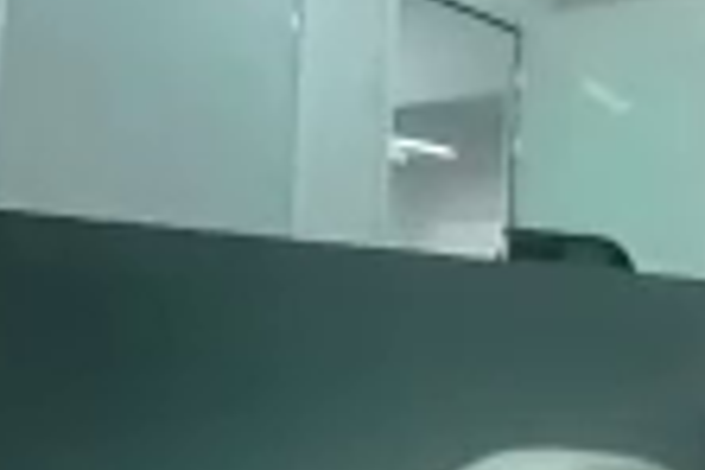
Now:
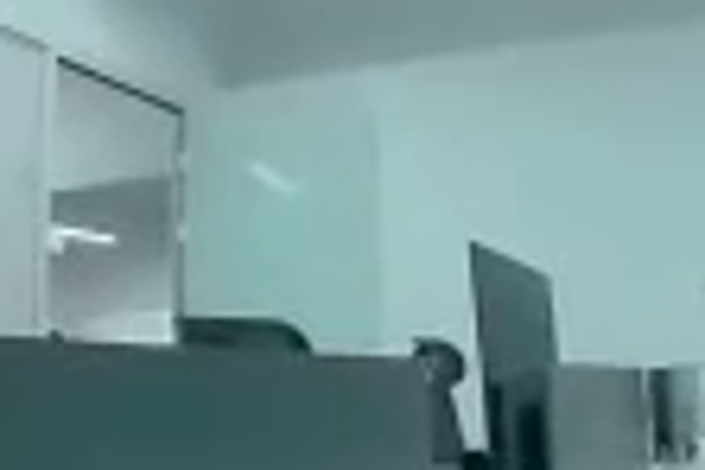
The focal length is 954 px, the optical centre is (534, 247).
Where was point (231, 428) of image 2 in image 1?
[534, 342]
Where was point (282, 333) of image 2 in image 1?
[606, 249]
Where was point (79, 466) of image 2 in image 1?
[388, 366]
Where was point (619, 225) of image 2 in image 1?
out of view
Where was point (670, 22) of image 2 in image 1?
out of view
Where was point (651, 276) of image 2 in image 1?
out of view
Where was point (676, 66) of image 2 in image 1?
out of view
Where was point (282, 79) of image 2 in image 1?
out of view
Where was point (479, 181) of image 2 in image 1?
out of view
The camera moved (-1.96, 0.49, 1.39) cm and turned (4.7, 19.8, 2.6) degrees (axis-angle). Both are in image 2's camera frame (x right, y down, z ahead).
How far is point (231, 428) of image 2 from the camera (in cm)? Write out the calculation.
Match in image 1: (534, 342)
Lens distortion: too large to triangulate
Estimated depth ≈ 48.2 cm
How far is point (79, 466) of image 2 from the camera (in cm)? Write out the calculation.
Match in image 1: (388, 366)
Lens distortion: too large to triangulate
Estimated depth ≈ 36.8 cm
